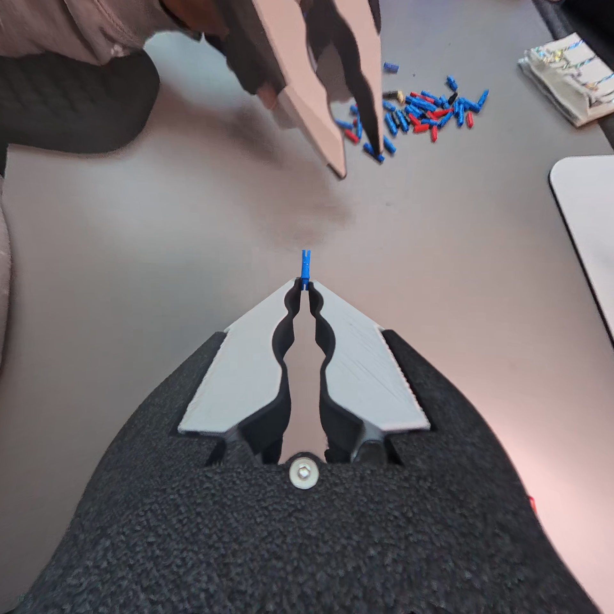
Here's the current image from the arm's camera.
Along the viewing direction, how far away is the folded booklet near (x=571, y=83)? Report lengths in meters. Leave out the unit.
0.269
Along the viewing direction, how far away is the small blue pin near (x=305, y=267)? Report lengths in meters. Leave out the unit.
0.151
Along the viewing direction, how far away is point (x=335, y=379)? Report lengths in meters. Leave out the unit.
0.077
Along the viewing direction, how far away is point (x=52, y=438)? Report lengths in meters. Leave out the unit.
0.169
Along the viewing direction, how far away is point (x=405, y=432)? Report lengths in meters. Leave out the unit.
0.063
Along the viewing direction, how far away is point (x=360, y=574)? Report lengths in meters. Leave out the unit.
0.040
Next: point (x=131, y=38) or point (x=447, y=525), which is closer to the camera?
point (x=447, y=525)
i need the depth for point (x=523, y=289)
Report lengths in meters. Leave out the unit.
0.224
